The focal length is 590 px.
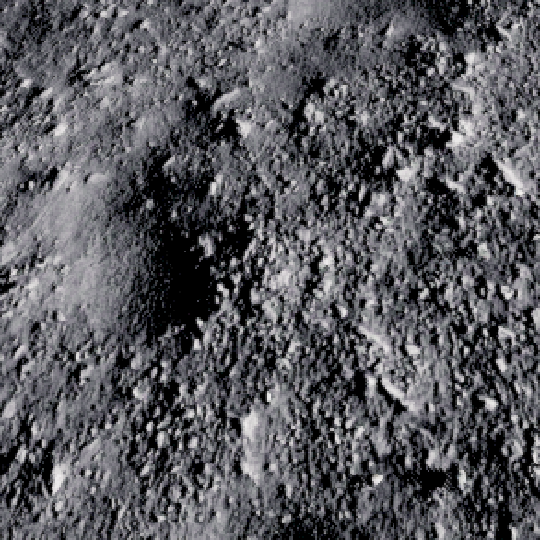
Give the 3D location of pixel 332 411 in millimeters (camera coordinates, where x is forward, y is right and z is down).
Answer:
(2117, 232, 508)

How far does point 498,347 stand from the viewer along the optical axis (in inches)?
82.6

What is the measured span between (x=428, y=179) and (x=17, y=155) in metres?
2.17

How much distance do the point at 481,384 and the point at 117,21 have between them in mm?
3099

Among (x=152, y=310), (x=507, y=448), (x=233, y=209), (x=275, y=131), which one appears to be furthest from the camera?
(x=275, y=131)

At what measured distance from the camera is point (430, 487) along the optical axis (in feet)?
6.27

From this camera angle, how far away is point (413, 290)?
230cm

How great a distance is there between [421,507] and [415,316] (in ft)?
2.27

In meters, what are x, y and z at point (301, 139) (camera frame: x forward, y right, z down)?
(2.86, 0.16, -0.64)

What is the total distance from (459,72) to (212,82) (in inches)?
51.5

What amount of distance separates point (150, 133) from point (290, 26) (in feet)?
3.35

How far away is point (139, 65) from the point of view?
3.45 meters

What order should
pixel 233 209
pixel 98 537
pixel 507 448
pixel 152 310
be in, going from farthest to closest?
1. pixel 233 209
2. pixel 152 310
3. pixel 98 537
4. pixel 507 448

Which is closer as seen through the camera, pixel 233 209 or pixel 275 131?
pixel 233 209

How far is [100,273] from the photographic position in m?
2.70

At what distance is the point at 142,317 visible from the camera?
2.52m

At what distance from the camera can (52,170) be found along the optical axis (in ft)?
10.3

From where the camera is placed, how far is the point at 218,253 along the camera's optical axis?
2608mm

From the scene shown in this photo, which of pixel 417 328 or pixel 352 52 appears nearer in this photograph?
pixel 417 328

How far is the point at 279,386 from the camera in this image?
7.27 ft

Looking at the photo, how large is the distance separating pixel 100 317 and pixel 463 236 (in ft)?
5.12

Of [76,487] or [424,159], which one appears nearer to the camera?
[76,487]

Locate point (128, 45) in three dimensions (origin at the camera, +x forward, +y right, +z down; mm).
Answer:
(3581, -834, -1347)
